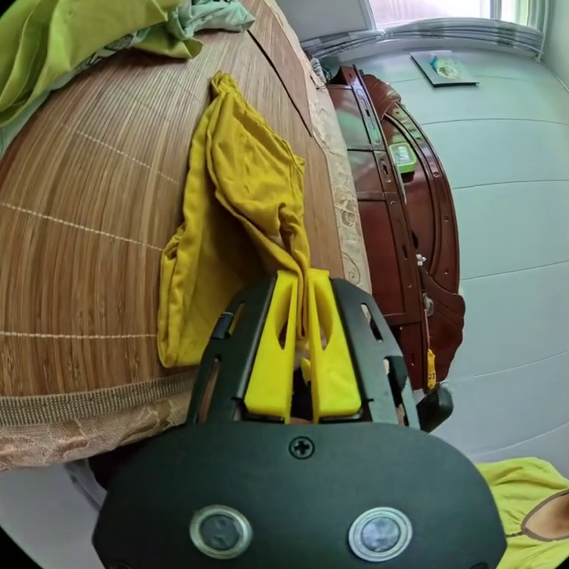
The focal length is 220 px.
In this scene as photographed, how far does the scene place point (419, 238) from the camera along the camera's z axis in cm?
116.3

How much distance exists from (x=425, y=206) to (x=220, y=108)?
4.484 ft

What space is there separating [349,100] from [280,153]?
1494 millimetres

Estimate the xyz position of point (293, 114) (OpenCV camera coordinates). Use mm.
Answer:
(19, -584, 624)

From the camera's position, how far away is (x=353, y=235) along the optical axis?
39.84 inches

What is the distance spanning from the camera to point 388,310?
1.030m

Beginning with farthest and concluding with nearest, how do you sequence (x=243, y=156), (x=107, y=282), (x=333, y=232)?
(x=333, y=232)
(x=243, y=156)
(x=107, y=282)

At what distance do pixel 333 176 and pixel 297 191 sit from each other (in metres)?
0.669

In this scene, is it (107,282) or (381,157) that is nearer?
(107,282)

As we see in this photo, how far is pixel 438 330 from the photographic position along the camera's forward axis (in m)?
1.069

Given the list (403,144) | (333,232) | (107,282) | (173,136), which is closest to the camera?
(107,282)

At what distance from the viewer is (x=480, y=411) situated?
0.937 meters

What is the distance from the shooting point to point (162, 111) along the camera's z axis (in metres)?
0.181

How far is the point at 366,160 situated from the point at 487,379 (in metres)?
1.606

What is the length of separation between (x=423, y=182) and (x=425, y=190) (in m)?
0.061

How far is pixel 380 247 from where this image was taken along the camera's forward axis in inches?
42.23

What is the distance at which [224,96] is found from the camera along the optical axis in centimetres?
24.3

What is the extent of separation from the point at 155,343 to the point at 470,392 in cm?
166.2

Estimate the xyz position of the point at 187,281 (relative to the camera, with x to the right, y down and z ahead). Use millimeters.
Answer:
(-85, -2, 183)

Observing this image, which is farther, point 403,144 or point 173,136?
point 403,144

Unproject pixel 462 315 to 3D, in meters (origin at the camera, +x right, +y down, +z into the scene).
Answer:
(1.029, 0.190, 1.016)

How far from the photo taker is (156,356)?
6.35 inches

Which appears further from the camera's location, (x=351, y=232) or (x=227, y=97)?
(x=351, y=232)
